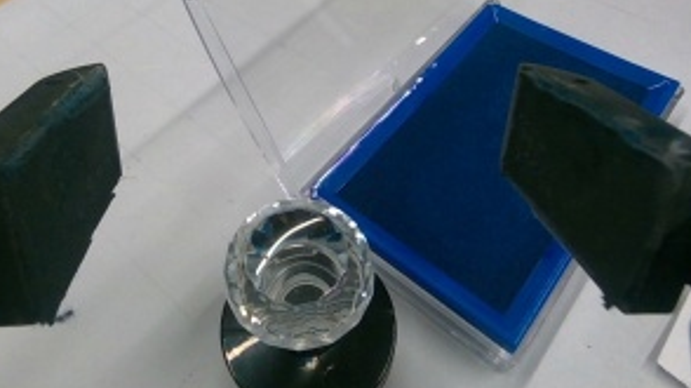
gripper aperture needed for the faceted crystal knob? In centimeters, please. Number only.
3.3
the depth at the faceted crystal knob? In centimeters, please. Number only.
11.9
